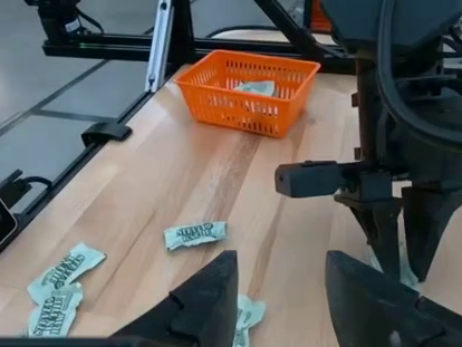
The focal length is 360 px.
What is the fingertip distance to the orange basket located at (257, 113)?
a. 13 inches b. 7 inches c. 25 inches d. 4 inches
=> a.
